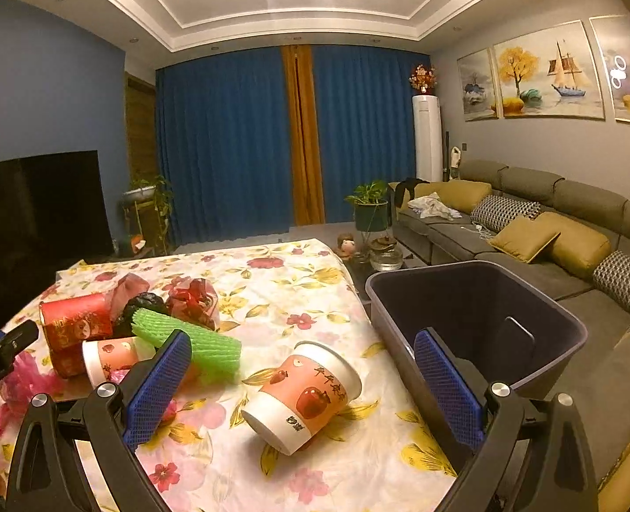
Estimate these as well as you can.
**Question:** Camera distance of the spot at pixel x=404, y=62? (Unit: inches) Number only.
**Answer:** 109.7

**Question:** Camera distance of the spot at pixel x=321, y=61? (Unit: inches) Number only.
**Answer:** 107.5

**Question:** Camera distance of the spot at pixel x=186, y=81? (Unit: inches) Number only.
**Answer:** 102.2

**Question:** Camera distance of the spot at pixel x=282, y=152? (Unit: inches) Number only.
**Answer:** 120.6

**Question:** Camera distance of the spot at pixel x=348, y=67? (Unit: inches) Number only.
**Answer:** 109.5

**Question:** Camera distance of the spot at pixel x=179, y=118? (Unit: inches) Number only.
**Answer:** 107.7

